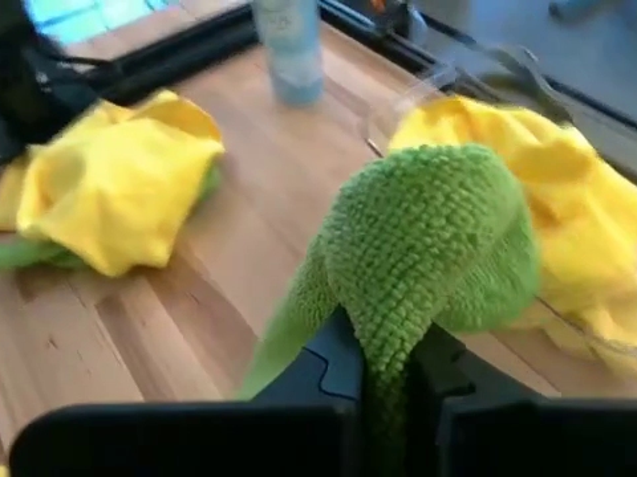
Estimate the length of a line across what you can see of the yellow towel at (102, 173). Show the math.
True size ~ 13.7 cm
Opposite edges: (47, 145), (185, 215)
Size in the image = sqrt((185 - 47)**2 + (215 - 145)**2) = 155 px
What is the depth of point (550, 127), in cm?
29.0
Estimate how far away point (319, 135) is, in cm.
45.4
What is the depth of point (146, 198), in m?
0.34
